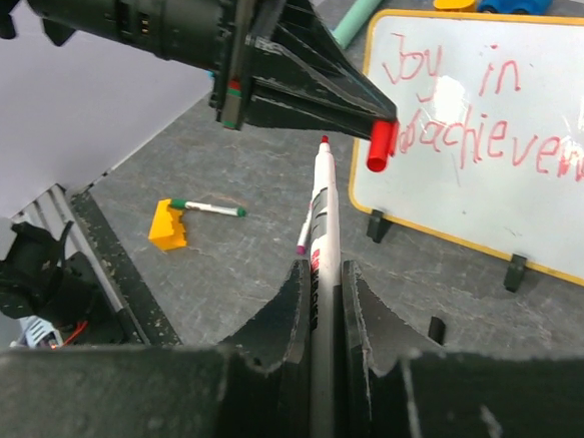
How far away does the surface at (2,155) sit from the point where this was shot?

~75.0 centimeters

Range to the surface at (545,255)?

~36.6 centimeters

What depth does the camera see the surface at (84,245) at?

~68.4 centimeters

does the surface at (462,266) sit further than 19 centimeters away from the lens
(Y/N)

Y

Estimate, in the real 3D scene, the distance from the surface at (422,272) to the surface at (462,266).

~4.1 centimeters

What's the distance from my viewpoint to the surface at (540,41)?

~33.3 centimeters

